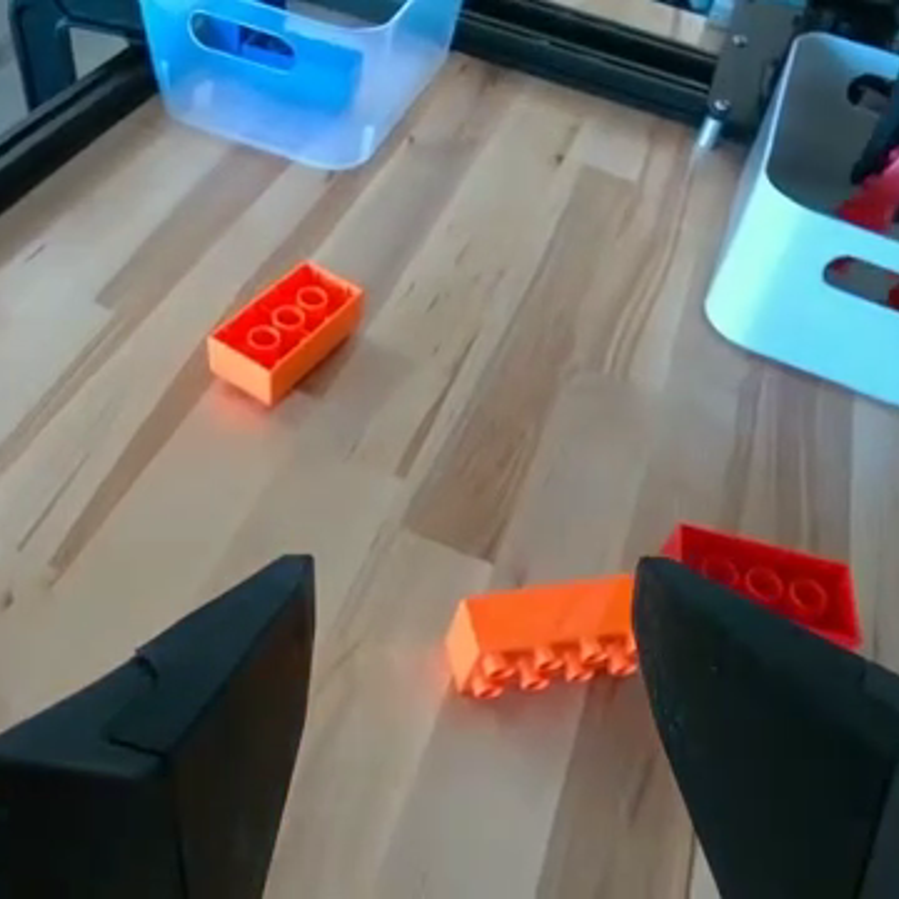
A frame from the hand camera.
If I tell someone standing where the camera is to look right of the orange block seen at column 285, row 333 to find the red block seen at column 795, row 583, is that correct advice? Yes.
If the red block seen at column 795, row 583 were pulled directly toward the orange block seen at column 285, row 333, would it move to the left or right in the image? Left.
